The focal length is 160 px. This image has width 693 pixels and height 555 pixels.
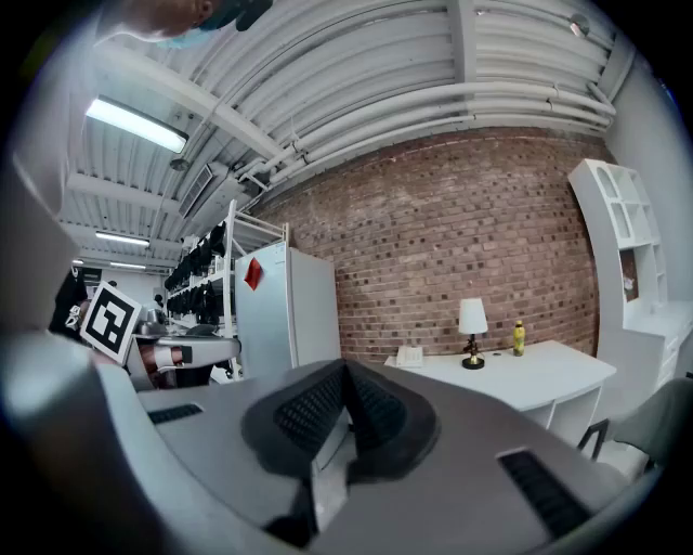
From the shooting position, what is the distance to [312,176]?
1.64 meters

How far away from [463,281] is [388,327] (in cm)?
63.6

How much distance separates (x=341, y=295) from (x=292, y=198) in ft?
4.13

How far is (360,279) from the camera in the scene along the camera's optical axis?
130.6 centimetres

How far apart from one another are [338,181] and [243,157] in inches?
50.78

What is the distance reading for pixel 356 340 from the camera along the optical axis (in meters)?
1.27

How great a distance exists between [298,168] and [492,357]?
2.24m

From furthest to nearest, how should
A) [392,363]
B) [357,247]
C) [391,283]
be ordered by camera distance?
[357,247] → [391,283] → [392,363]

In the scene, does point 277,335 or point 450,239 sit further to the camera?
point 450,239

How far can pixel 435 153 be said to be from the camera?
113.5 cm

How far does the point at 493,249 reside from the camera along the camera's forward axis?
93.2 centimetres

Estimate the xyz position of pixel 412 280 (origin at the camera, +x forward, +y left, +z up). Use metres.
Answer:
(1.145, -0.449, -0.002)

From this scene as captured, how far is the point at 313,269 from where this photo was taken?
1.06 m

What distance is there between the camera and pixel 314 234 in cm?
152.9

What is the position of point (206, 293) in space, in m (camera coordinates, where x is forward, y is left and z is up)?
(1.034, 1.108, -0.102)

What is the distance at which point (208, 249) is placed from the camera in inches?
46.05

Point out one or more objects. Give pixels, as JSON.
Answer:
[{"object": "desk", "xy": [520, 374]}]

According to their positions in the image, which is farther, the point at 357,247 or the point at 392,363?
the point at 357,247
